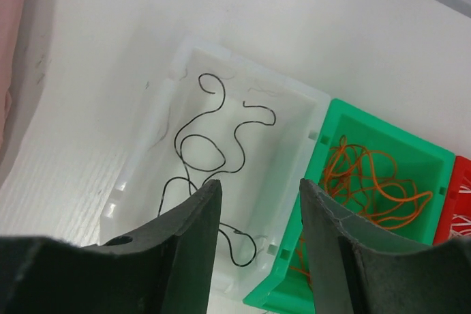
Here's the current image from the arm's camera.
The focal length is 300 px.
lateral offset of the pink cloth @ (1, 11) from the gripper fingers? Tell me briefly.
About 19.8 centimeters to the left.
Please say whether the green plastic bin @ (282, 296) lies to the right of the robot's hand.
yes
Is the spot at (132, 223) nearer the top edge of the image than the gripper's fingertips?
No.
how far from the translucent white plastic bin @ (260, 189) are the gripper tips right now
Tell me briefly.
About 13.2 centimeters.
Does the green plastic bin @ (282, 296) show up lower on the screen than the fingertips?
Yes.
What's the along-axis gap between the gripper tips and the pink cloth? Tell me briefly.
14.3 centimeters more.
